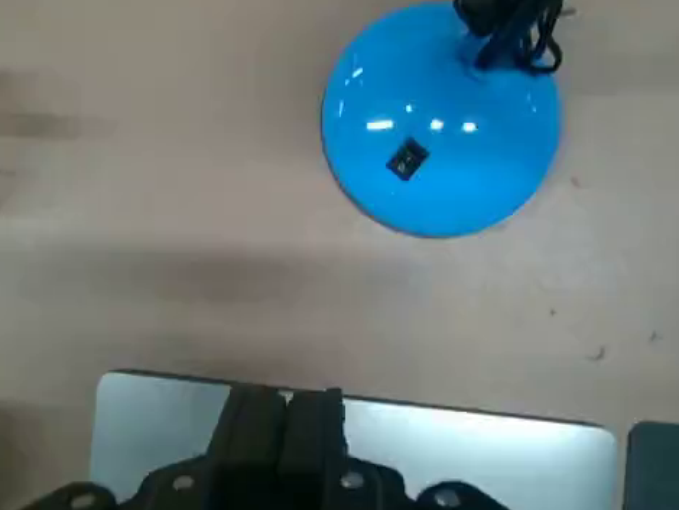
From the viewpoint of this shot, is the small black switch at (x=403, y=161) under 44 centimetres away? Yes or no?
yes
Guess how far the spot at pixel (x=471, y=124) is from the lens.
about 33.2 centimetres
distance from camera to the spot at pixel (x=20, y=324)?
about 33.8 centimetres
Checking: how far is the spot at pixel (x=366, y=161) from my camera right now?
about 32.9 centimetres
If I'm looking through this camera, how far away is the spot at pixel (x=158, y=289)?
about 33.7 centimetres
